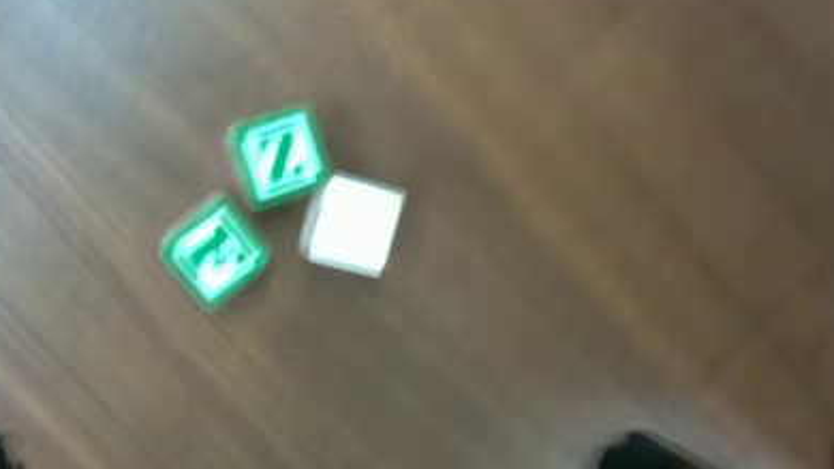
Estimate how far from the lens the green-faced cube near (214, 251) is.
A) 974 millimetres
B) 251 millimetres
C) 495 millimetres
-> B
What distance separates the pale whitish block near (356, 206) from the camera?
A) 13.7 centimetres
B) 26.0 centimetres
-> B
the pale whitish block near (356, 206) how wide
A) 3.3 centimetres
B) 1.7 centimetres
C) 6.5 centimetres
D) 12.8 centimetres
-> A
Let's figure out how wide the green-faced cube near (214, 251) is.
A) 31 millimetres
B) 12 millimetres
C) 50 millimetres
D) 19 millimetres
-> A
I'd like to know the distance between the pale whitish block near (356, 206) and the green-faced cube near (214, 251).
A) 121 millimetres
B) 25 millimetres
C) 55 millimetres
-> C
